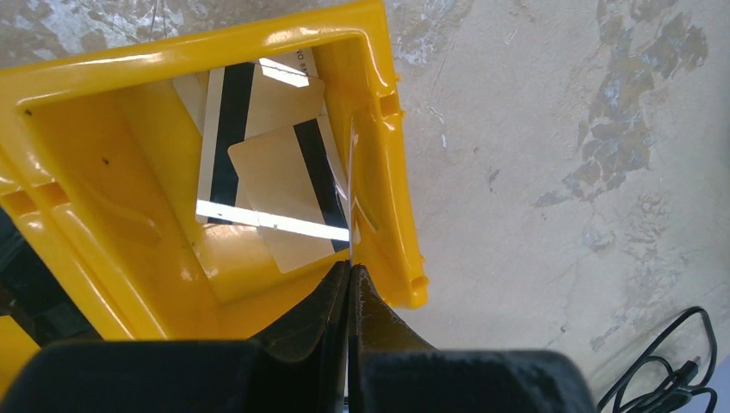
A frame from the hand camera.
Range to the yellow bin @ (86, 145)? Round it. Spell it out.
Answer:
thirteen centimetres
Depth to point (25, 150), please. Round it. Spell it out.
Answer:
ten centimetres
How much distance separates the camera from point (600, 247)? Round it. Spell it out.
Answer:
thirty-five centimetres
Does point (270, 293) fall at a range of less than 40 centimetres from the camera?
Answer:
yes
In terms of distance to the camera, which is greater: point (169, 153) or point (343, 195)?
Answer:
point (343, 195)
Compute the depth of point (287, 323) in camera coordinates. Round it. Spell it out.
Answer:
eight centimetres
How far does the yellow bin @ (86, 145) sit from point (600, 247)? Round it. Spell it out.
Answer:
thirty-nine centimetres
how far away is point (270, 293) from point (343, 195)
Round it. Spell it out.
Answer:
eight centimetres
